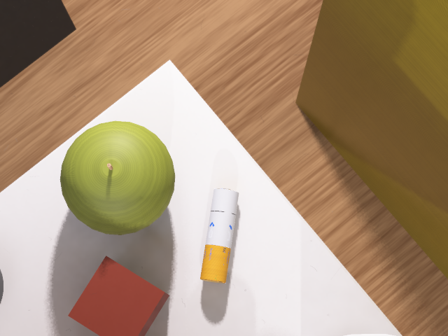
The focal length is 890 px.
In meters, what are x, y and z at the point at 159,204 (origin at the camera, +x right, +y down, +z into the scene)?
(-0.043, 0.024, 0.595)

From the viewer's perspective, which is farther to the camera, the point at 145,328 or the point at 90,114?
the point at 90,114

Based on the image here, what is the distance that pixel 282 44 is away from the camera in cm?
129.8

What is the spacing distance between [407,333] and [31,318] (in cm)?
71.4

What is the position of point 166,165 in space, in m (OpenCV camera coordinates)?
(-0.039, -0.002, 0.597)

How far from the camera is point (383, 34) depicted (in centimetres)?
81.6

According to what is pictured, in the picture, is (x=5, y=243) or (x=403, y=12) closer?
(x=5, y=243)

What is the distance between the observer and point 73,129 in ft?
4.192

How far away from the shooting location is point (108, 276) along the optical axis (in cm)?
59.1

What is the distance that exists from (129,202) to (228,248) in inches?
3.39

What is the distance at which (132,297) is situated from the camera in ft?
1.931

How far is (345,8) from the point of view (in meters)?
0.852

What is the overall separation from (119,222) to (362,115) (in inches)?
20.50

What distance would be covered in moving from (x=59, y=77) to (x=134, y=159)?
744 millimetres

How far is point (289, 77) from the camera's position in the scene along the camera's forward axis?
1289 millimetres

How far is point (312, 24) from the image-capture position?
4.275ft

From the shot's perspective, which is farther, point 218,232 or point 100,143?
point 218,232
